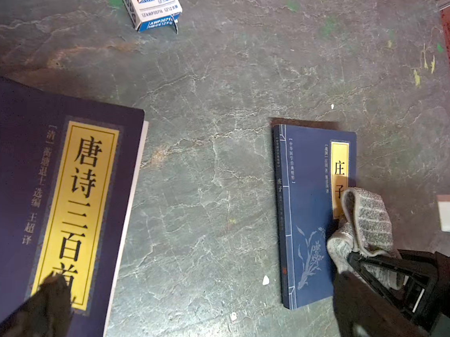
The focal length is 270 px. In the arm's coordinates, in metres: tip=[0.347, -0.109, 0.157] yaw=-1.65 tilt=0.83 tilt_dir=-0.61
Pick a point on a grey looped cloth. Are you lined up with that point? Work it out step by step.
Grey looped cloth: pixel (363, 233)
Going straight down, the gripper lands at: (115, 238)
Gap right in the picture ≈ 0.279 m
Gap up in the picture ≈ -0.009 m
Picture right, in the arm's axes = (cos(yaw), sin(yaw)) = (cos(-1.65), sin(-1.65)) = (-0.079, -0.997)
Picture up, in the arm's axes = (-sin(yaw), cos(yaw)) = (0.997, -0.079)
Move = gap right × picture right + gap up × picture up = 0.279 × (-0.079, -0.997) + (-0.009) × (0.997, -0.079) = (-0.031, -0.277) m
New position = tip + move = (0.347, -0.109) + (-0.031, -0.277) = (0.316, -0.386) m
Distance to move = √((-0.031)² + (-0.277)²) = 0.279 m
Lined up (within 0.02 m)? 0.279 ≥ 0.02, so no
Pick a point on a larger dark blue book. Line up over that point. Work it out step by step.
Larger dark blue book: pixel (315, 154)
Going straight down, the gripper lands at: (115, 238)
Gap right in the picture ≈ 0.234 m
Gap up in the picture ≈ 0.080 m
Picture right, in the arm's axes = (cos(yaw), sin(yaw)) = (cos(-1.65), sin(-1.65)) = (-0.079, -0.997)
Picture up, in the arm's axes = (-sin(yaw), cos(yaw)) = (0.997, -0.079)
Move = gap right × picture right + gap up × picture up = 0.234 × (-0.079, -0.997) + 0.080 × (0.997, -0.079) = (0.061, -0.240) m
New position = tip + move = (0.347, -0.109) + (0.061, -0.240) = (0.408, -0.349) m
Distance to move = √(0.061² + (-0.240)²) = 0.248 m
Lined up before moving (within 0.02 m)? 0.248 ≥ 0.02, so no
